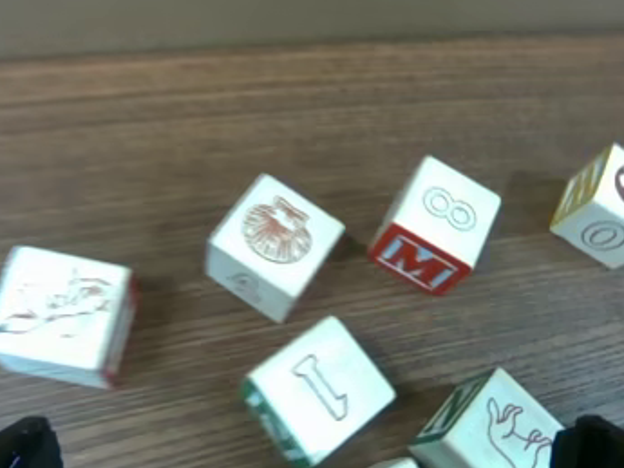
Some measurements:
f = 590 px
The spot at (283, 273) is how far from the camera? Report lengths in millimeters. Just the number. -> 179
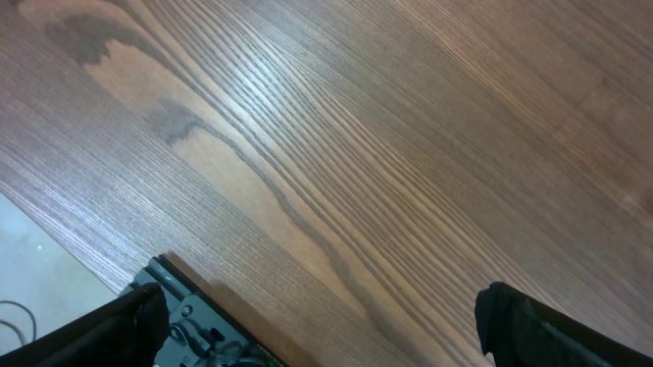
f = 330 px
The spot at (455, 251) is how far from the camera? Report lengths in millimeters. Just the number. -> 342
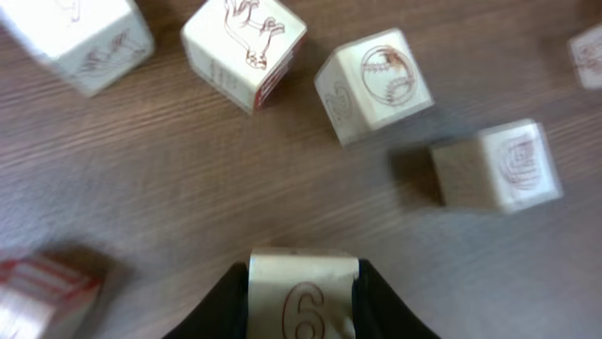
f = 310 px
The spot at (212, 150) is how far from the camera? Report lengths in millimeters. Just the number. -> 123
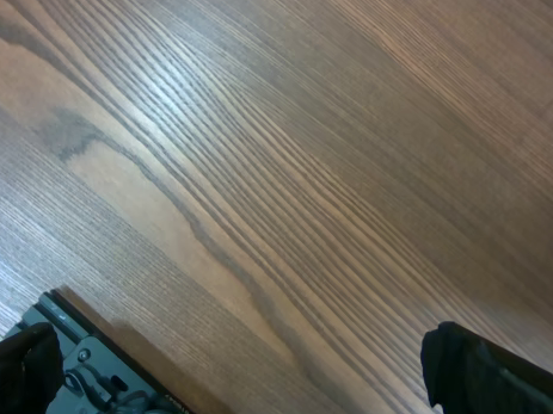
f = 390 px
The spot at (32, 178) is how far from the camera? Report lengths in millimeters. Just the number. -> 322
